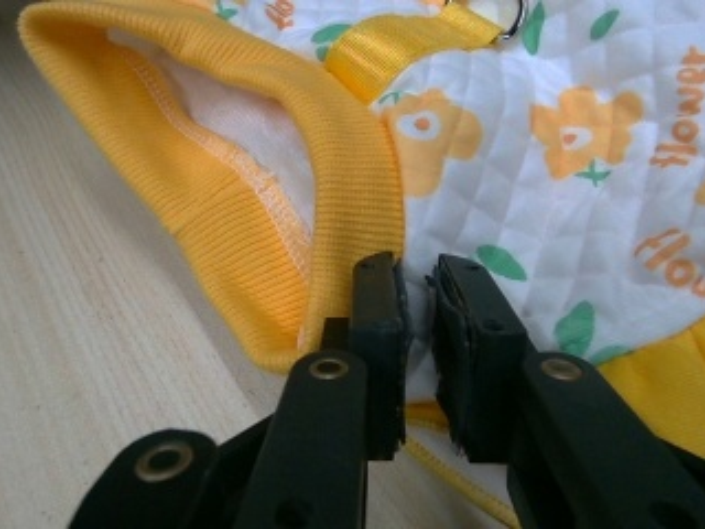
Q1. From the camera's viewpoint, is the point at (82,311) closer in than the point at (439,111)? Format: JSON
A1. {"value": false}

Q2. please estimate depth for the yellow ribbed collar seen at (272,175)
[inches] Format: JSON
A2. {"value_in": 5}

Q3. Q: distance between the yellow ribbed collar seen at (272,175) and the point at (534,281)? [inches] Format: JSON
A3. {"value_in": 3}

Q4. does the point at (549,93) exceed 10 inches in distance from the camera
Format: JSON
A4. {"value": false}

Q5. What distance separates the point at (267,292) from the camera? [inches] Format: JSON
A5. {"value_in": 4}

